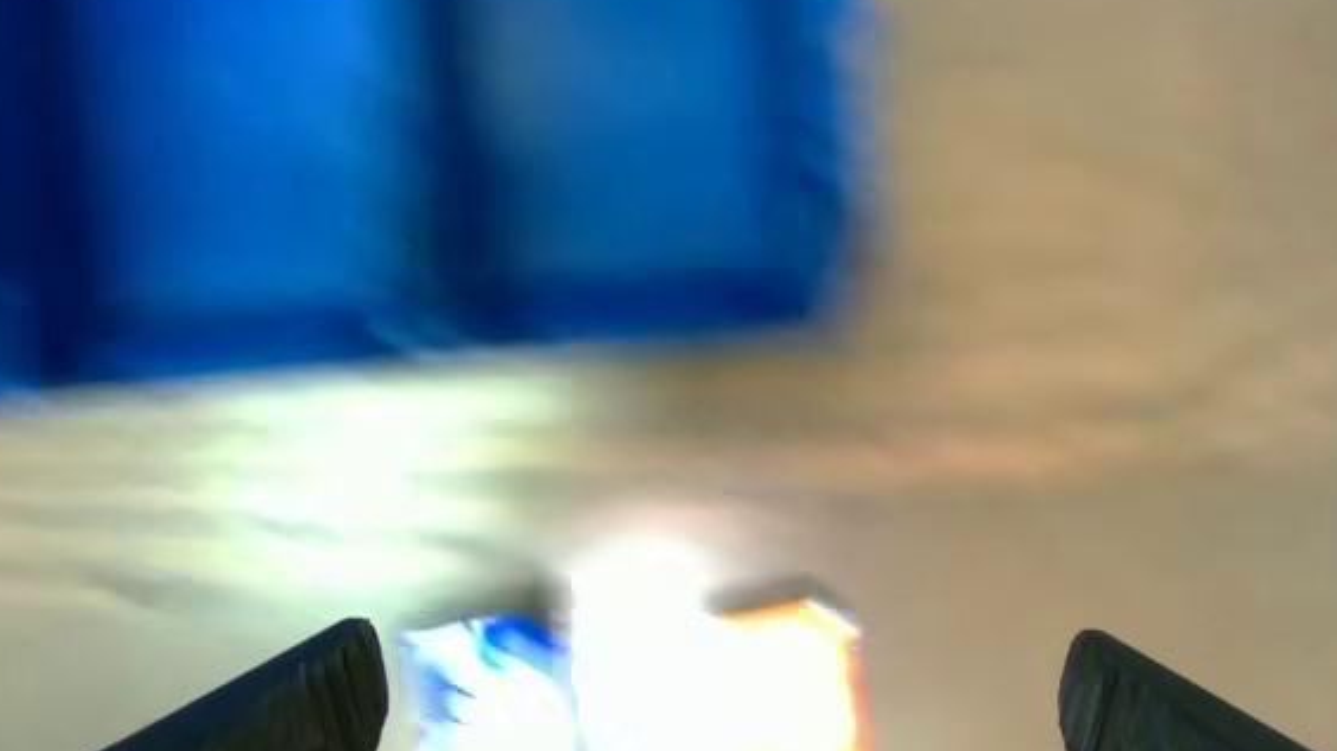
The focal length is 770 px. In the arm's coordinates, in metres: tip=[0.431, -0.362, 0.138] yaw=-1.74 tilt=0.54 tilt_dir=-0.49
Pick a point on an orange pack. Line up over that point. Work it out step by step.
Orange pack: pixel (781, 700)
Going straight down, the gripper lands at: (626, 525)
Gap right in the image ≈ 0.052 m
Gap up in the image ≈ -0.055 m
Image right, in the arm's axes = (cos(yaw), sin(yaw)) = (cos(-1.74), sin(-1.74)) = (-0.168, -0.986)
Image up, in the arm's axes = (-sin(yaw), cos(yaw)) = (0.986, -0.168)
Move = gap right × image right + gap up × image up = 0.052 × (-0.168, -0.986) + (-0.055) × (0.986, -0.168) = (-0.063, -0.042) m
Goal = tip + move = (0.431, -0.362) + (-0.063, -0.042) = (0.368, -0.404) m
Length of the move = √((-0.063)² + (-0.042)²) = 0.076 m
Lined up already (within 0.02 m)? 0.076 ≥ 0.02, so no
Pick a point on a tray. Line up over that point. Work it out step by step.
Tray: pixel (439, 178)
Going straight down, the gripper lands at: (626, 525)
Gap right in the image ≈ -0.060 m
Gap up in the image ≈ 0.103 m
Image right, in the arm's axes = (cos(yaw), sin(yaw)) = (cos(-1.74), sin(-1.74)) = (-0.168, -0.986)
Image up, in the arm's axes = (-sin(yaw), cos(yaw)) = (0.986, -0.168)
Move = gap right × image right + gap up × image up = -0.060 × (-0.168, -0.986) + 0.103 × (0.986, -0.168) = (0.112, 0.042) m
Goal = tip + move = (0.431, -0.362) + (0.112, 0.042) = (0.543, -0.320) m
Length of the move = √(0.112² + 0.042²) = 0.120 m
Lined up already (within 0.02 m)? 0.120 ≥ 0.02, so no
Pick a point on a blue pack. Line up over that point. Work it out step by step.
Blue pack: pixel (491, 704)
Going straight down, the gripper lands at: (626, 525)
Gap right in the image ≈ -0.038 m
Gap up in the image ≈ -0.054 m
Image right, in the arm's axes = (cos(yaw), sin(yaw)) = (cos(-1.74), sin(-1.74)) = (-0.168, -0.986)
Image up, in the arm's axes = (-sin(yaw), cos(yaw)) = (0.986, -0.168)
Move = gap right × image right + gap up × image up = -0.038 × (-0.168, -0.986) + (-0.054) × (0.986, -0.168) = (-0.047, 0.047) m
Goal = tip + move = (0.431, -0.362) + (-0.047, 0.047) = (0.384, -0.315) m
Length of the move = √((-0.047)² + 0.047²) = 0.066 m
Lined up already (within 0.02 m)? 0.066 ≥ 0.02, so no
